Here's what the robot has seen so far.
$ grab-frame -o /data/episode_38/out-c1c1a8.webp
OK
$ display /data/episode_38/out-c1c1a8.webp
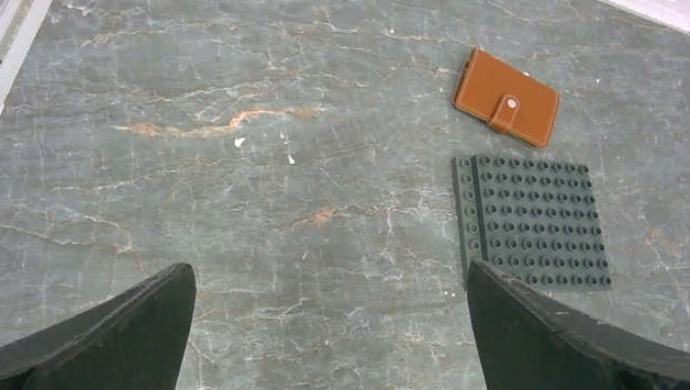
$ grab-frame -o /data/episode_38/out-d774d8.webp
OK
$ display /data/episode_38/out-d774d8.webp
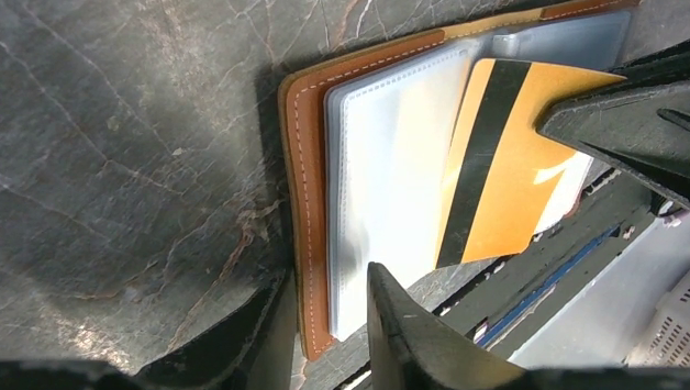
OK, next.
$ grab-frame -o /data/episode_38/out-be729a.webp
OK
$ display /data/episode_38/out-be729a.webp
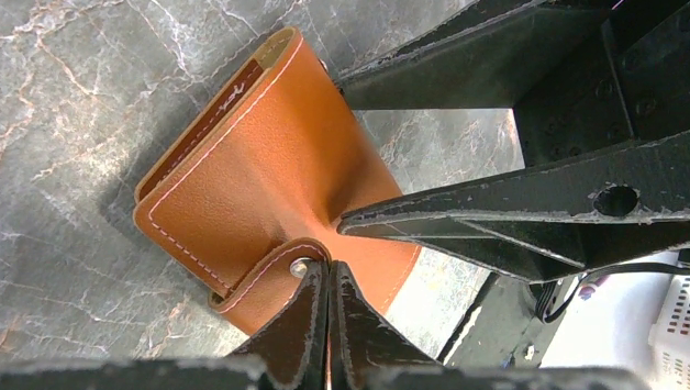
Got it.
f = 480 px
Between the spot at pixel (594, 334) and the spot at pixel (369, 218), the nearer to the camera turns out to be the spot at pixel (369, 218).
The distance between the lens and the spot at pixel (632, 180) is 0.11 meters.
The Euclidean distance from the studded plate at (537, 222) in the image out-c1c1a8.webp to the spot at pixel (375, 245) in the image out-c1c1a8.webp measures 0.16 meters.
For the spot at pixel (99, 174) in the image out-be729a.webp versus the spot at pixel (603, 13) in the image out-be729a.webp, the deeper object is the spot at pixel (603, 13) in the image out-be729a.webp.
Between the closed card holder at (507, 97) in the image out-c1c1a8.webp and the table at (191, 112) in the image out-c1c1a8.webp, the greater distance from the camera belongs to the closed card holder.
